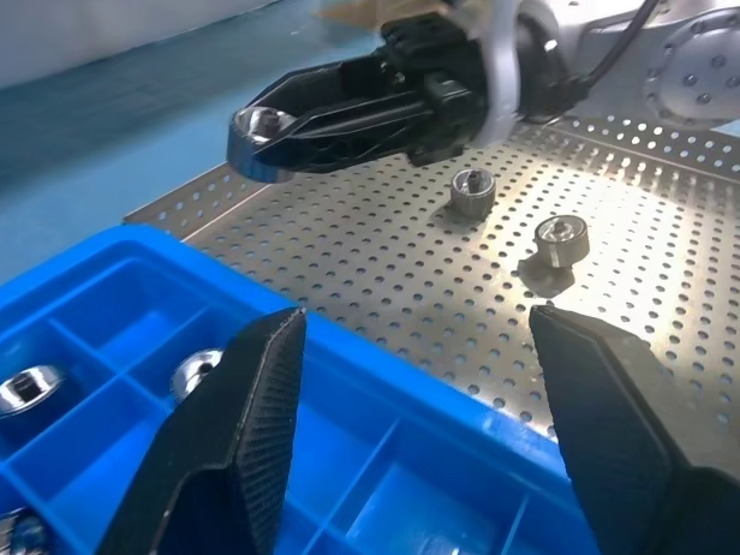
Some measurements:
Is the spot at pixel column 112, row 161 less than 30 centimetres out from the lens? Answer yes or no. No.
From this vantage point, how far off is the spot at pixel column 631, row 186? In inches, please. About 16.3 inches.
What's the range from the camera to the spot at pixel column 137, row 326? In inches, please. About 10.4 inches.
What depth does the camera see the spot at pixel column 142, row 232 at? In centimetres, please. About 25.4 centimetres.
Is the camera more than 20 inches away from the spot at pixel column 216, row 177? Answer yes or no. No.
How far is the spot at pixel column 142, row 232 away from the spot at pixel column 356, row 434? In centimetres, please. About 15.7 centimetres.
